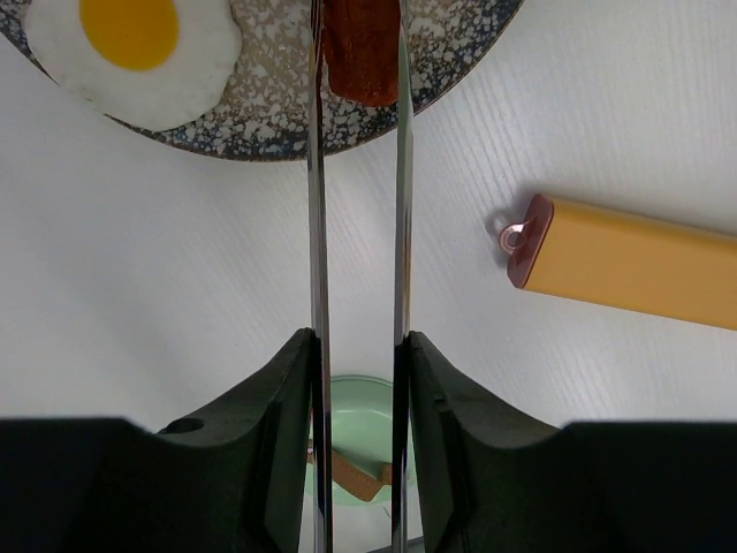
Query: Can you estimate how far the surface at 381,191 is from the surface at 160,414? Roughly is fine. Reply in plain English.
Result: Just about 23 centimeters.
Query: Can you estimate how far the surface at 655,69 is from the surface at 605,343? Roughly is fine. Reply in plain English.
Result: Just about 16 centimeters.
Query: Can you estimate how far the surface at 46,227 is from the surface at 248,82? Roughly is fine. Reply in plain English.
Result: Just about 15 centimeters.
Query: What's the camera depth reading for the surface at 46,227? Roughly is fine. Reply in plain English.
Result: It's roughly 26 centimeters from the lens.
